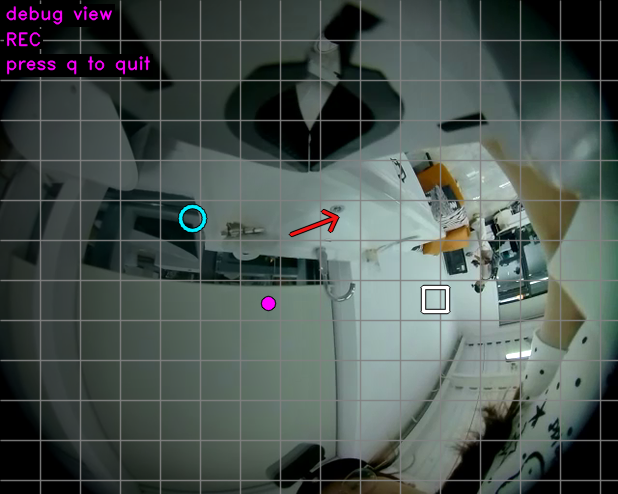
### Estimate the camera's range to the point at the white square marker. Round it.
approx. 157 centimeters

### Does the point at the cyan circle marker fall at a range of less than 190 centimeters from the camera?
yes

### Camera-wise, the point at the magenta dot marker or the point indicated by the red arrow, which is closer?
the point indicated by the red arrow

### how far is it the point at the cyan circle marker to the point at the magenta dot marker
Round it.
approx. 88 centimeters

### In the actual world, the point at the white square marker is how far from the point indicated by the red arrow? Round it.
approx. 211 centimeters

